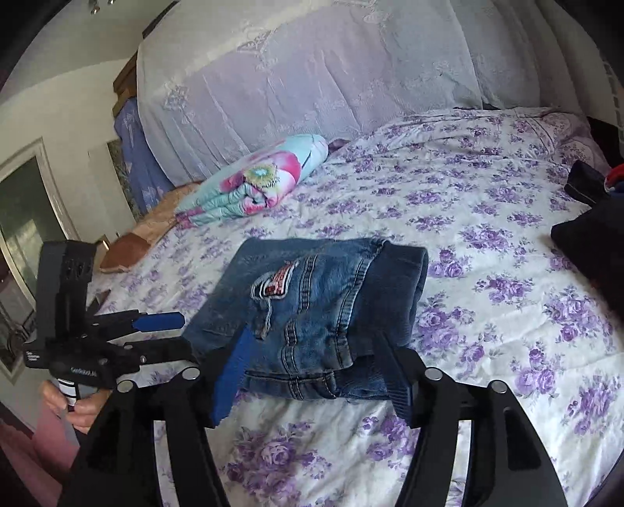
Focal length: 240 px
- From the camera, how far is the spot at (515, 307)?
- Its depth is about 0.160m.
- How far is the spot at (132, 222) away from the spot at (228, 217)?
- Around 1.389m, point to point.
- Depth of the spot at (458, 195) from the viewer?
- Its depth is about 0.363m.
